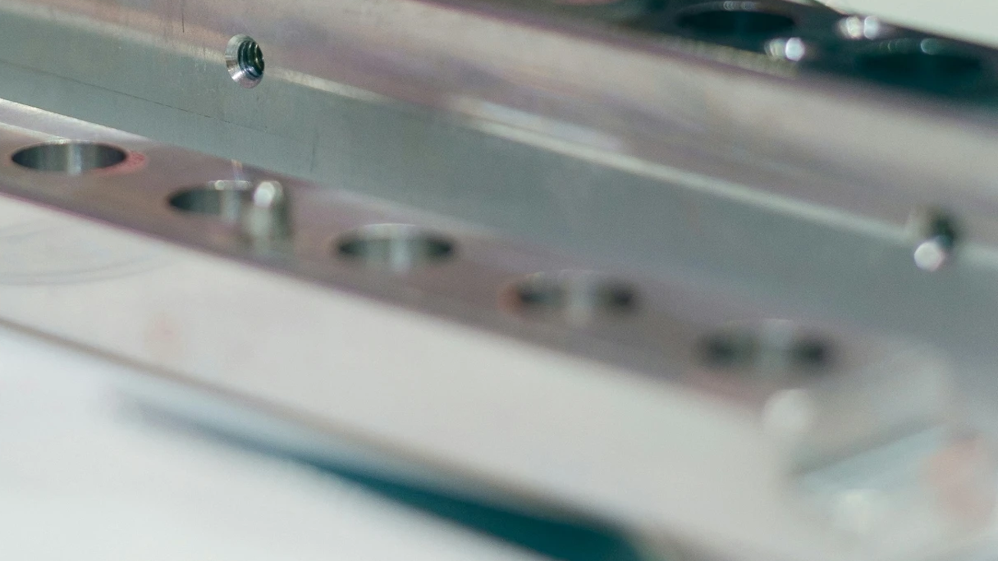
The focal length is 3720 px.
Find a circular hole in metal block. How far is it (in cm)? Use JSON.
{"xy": [922, 65], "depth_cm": 39.2}
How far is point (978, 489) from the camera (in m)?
0.328
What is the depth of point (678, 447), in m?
0.333
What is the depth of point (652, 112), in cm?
39.1
